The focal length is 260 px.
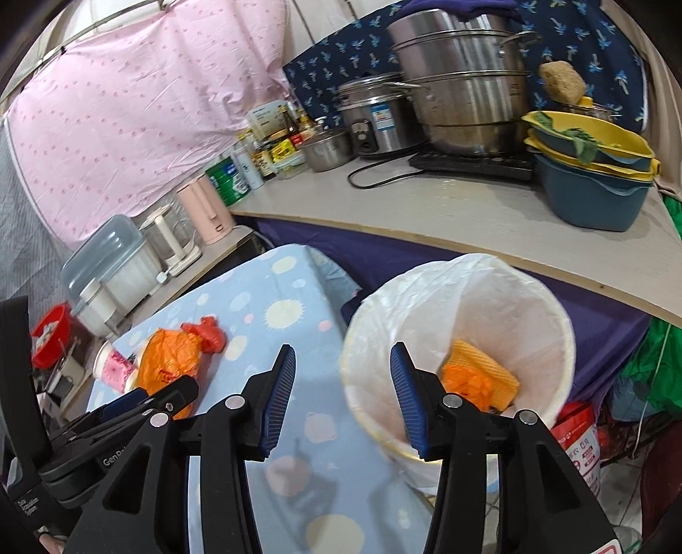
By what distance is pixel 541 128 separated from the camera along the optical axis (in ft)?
0.742

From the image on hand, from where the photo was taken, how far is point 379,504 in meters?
0.174

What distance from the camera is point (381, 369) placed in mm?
314

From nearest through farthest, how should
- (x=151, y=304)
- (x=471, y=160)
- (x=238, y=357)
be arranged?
1. (x=238, y=357)
2. (x=471, y=160)
3. (x=151, y=304)

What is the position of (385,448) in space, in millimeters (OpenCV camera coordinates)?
(37, 137, 192)

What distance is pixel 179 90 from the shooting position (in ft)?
2.307

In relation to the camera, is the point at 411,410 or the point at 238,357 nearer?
the point at 411,410

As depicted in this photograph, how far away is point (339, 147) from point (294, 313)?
625mm

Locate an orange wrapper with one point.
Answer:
(482,375)

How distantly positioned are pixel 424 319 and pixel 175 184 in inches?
42.04

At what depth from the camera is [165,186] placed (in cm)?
84.0

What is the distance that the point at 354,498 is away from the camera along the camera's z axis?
0.183 m

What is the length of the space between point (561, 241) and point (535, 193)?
0.490 ft

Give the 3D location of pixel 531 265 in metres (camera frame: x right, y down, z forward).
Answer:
(0.231, -0.026, 0.263)

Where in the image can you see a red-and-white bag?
(582,439)

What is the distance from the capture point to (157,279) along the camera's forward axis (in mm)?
753

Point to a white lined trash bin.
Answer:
[462,333]

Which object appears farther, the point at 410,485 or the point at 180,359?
the point at 180,359

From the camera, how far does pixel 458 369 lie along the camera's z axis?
339mm

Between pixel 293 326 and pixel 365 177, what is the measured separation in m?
0.454
